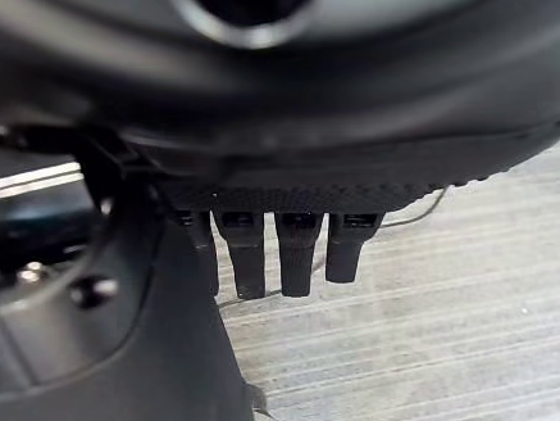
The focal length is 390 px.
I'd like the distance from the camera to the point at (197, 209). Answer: 95 millimetres.
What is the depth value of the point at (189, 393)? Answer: 60 millimetres.
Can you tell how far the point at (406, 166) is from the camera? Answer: 69 millimetres.
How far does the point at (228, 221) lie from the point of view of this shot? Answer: 116 millimetres.
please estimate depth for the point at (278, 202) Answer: 92 millimetres.
